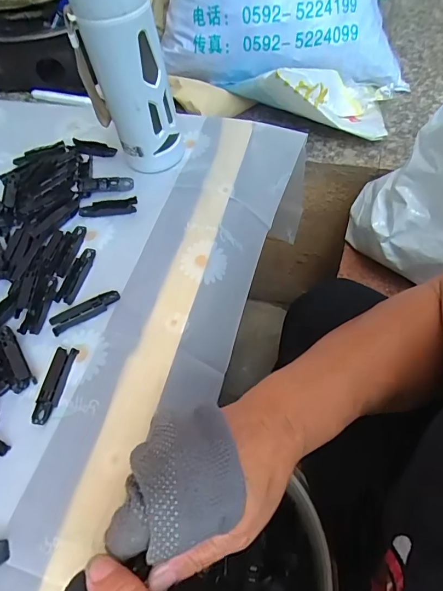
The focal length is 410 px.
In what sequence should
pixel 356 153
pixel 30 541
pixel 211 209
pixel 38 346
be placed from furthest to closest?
pixel 356 153 > pixel 211 209 > pixel 38 346 > pixel 30 541

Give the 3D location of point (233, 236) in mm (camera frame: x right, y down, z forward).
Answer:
(13, -64, 437)

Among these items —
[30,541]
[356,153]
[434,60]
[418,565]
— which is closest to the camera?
[418,565]

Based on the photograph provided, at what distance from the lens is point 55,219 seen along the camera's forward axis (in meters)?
0.446

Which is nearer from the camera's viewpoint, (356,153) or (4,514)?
(4,514)

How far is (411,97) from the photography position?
2.226ft

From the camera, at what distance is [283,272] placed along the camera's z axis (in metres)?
0.860

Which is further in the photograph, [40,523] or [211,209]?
[211,209]

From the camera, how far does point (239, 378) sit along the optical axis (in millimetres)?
905

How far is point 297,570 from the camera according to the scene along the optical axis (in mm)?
515

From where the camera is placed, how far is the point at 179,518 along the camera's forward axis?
0.219 meters

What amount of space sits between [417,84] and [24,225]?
67.7 cm

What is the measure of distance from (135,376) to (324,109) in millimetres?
463

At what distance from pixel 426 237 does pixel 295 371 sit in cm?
27.6

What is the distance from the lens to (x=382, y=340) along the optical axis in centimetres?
32.0

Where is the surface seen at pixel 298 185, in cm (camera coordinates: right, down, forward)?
(11.6, -16.7, 61.1)

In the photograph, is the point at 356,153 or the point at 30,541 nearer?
the point at 30,541

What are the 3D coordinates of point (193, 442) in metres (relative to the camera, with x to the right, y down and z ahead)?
(-0.016, 0.086, 0.250)

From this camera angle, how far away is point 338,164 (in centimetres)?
60.1

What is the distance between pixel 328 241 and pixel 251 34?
0.364 meters

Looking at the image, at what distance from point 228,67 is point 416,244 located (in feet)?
1.400

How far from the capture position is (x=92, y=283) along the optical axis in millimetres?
415

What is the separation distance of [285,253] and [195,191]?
0.385 meters
